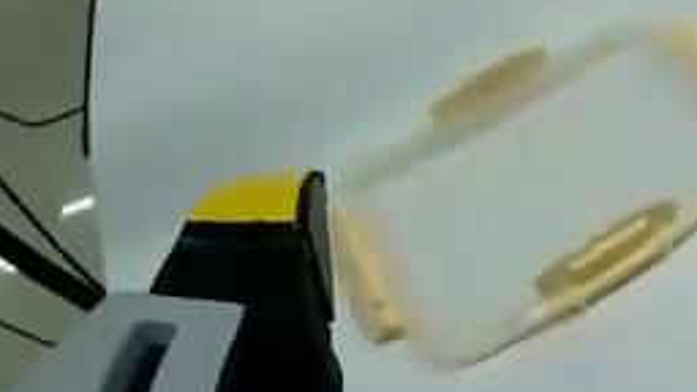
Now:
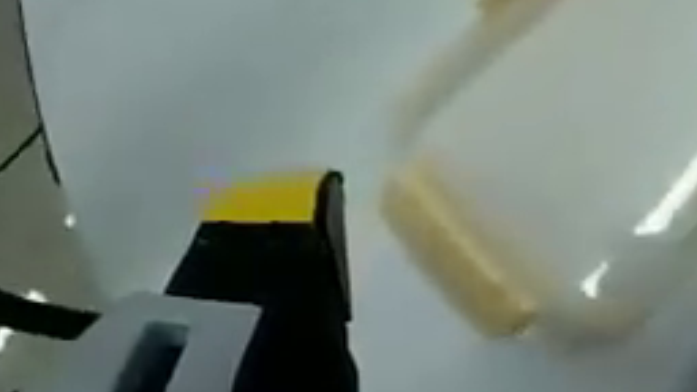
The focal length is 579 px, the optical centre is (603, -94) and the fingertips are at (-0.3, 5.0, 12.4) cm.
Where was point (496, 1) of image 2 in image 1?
[446, 111]
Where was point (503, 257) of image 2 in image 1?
[393, 284]
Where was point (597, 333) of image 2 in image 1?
[456, 358]
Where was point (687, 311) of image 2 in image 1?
[520, 361]
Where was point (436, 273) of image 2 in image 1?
[348, 283]
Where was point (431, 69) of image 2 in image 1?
[389, 147]
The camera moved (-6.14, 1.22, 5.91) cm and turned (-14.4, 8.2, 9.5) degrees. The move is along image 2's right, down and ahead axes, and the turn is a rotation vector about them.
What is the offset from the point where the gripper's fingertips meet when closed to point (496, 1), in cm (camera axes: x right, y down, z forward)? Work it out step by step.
Same point in image 1: (446, 111)
Lens distortion: large, but it has little effect on this depth
Corrected for the turn = (446, 111) rotated by (14.4, -8.2, -9.5) degrees = (390, -7)
Parallax in x = 390 − 496 = -106 px
Pixels from centre = 390 − 603 = -213 px
Depth = (focal length × move right − pixels from centre × move ahead) ÷ parallax = (579 × (-6.14) − (-213) × 5.91) ÷ (-106) = (-3555.06 − (-1258.83)) ÷ (-106) = -2296.23 ÷ (-106) = 21.7 cm
Right of the camera = (x − centre x) × depth ÷ focal length = (496 − 603) × 21.7 ÷ 579 = -4.0 cm
Down from the camera = (y − centre y) × depth ÷ focal length = (1 − (-94)) × 21.7 ÷ 579 = 3.6 cm
Offset = (right, down, depth) − fingertips = (-4.0, 3.6, 21.7) − (-0.3, 5.0, 12.4) = (-3.7, -1.4, 9.3) cm
Between the fingers? no
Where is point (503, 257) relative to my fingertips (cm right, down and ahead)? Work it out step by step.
Same point in image 1: (393, 284)
Lens distortion: too large to triangulate
Depth ≈ 15.9 cm
Right of the camera ≈ -3.2 cm
Down from the camera ≈ 11.3 cm
Offset = (right, down, depth) − fingertips = (-3.2, 11.3, 15.9) − (-0.3, 5.0, 12.4) = (-2.9, 6.3, 3.5) cm
Between the fingers? no
